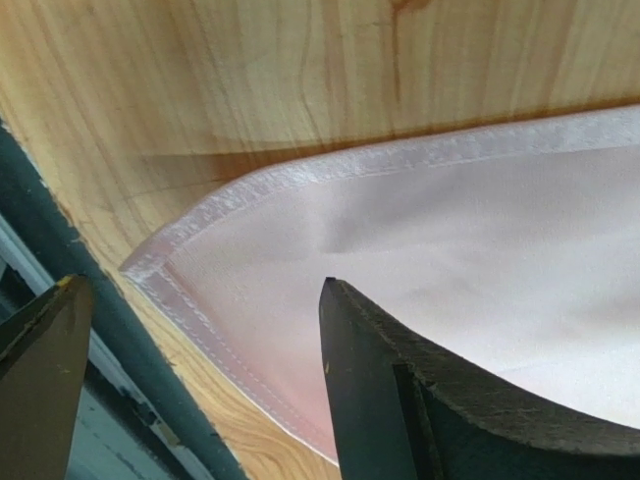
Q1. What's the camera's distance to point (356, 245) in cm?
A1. 16.1 cm

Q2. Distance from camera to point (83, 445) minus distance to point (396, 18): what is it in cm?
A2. 18.1 cm

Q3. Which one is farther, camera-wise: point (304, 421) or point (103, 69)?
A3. Point (304, 421)

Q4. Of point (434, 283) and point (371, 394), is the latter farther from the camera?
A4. No

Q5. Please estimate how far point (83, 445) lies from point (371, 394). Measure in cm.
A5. 23.0 cm

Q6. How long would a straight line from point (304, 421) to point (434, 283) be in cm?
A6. 10.5 cm

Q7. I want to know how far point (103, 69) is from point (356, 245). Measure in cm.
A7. 7.5 cm

